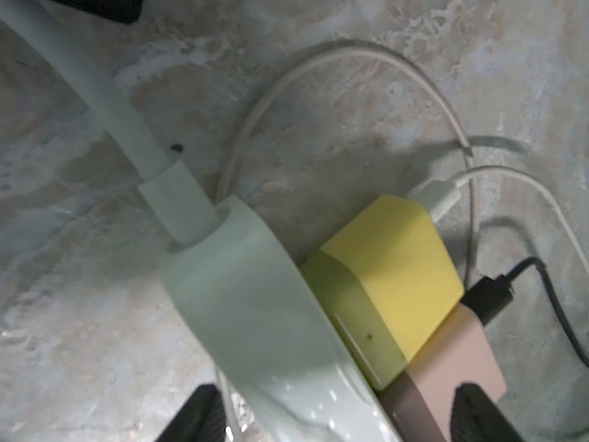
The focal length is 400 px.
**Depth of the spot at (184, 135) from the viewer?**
12.2 centimeters

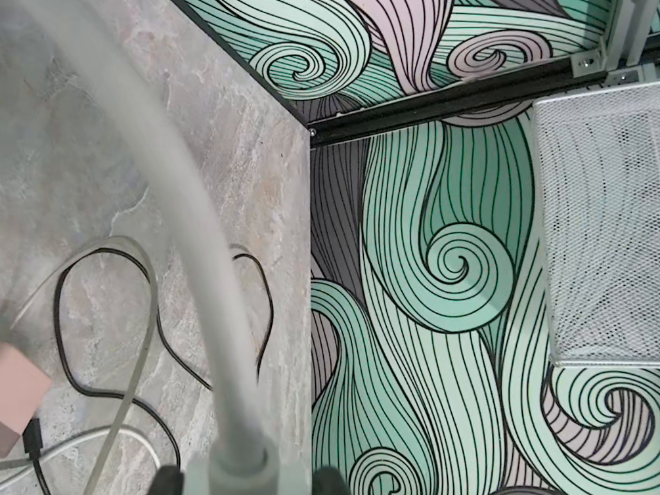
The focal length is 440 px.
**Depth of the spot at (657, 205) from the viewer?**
54.4 centimeters

